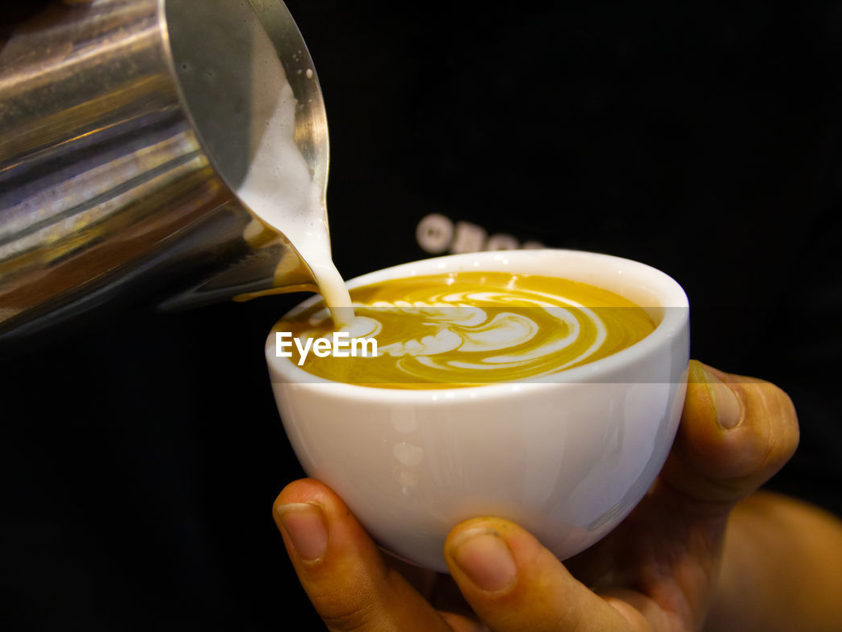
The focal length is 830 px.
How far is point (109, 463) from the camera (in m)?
0.306
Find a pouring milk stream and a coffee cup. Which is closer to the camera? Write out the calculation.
Pouring milk stream: at (287, 178), depth ~ 22.6 cm
Coffee cup: at (498, 427), depth ~ 17.1 cm
Depths: 17.1 < 22.6
Closer to the camera: coffee cup
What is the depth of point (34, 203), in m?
0.180
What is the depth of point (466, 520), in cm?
18.7
